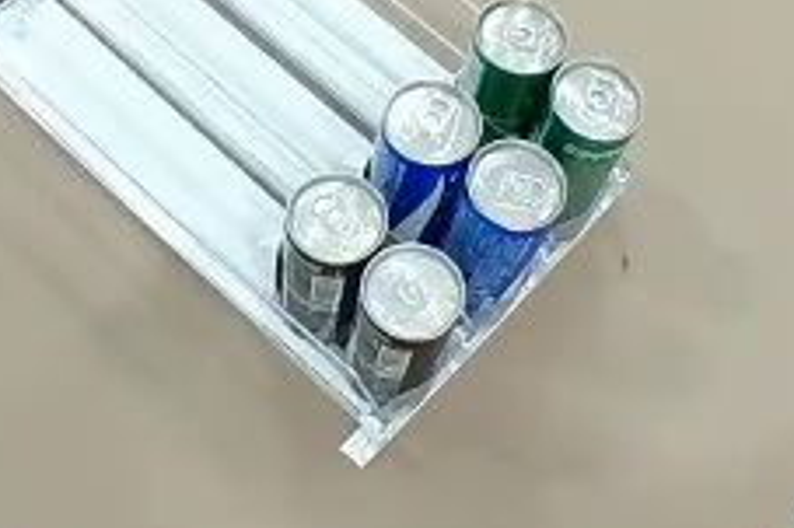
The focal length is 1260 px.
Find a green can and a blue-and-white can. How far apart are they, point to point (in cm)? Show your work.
Green can: at (589, 134), depth: about 64.8 cm
Blue-and-white can: at (512, 197), depth: about 62.5 cm
Offset across the image: about 5.4 cm
Depth offset = 64.8 - 62.5 = 2.3 cm
Distance = sqrt(offset across the image^2 + depth offset^2) = sqrt(5.4^2 + 2.3^2) = 5.9 cm
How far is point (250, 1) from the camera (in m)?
0.824
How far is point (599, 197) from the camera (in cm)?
72.5
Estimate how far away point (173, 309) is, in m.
0.729
